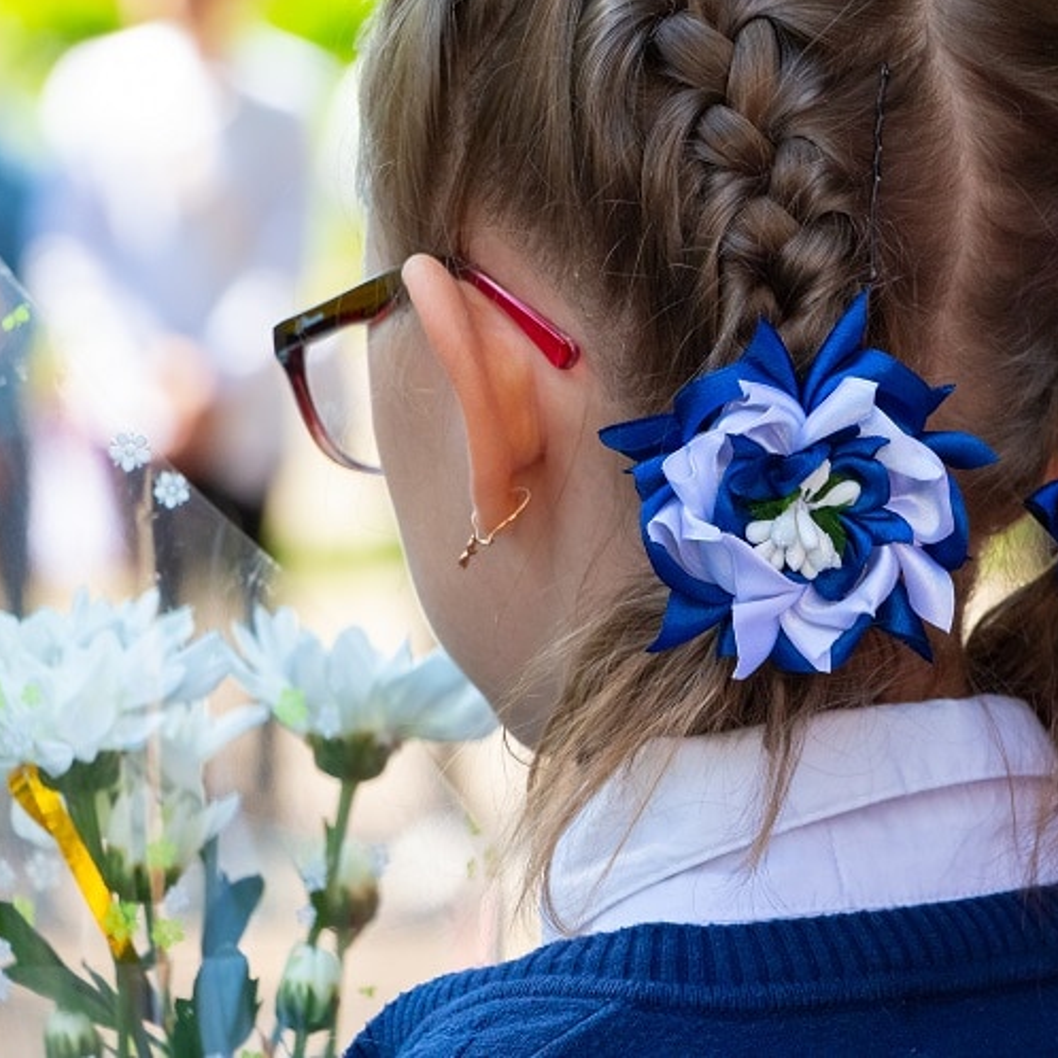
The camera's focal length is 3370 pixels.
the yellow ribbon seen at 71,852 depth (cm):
76.0
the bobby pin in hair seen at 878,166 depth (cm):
73.5
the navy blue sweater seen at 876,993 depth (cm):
71.1
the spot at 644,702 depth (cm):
74.0
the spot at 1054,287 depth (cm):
77.0
